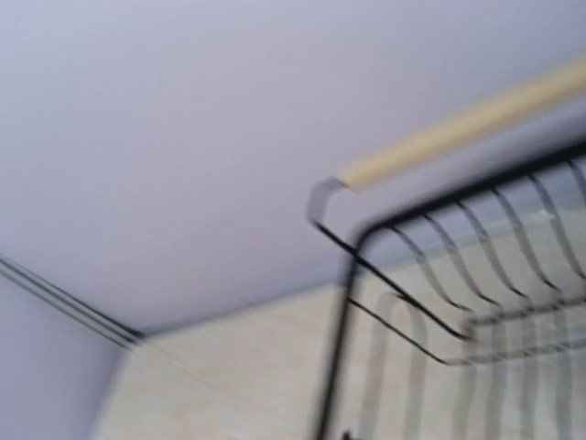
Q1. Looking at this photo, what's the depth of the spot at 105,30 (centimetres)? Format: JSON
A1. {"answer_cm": 41.7}

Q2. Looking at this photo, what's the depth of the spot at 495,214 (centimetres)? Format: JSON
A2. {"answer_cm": 47.1}

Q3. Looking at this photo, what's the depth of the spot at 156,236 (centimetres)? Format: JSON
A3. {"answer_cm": 67.1}

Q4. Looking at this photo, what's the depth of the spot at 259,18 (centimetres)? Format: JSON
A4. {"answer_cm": 37.9}

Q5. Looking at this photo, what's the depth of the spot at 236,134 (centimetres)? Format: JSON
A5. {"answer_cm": 48.6}

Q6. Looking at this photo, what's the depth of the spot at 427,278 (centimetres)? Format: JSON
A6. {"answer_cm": 49.5}

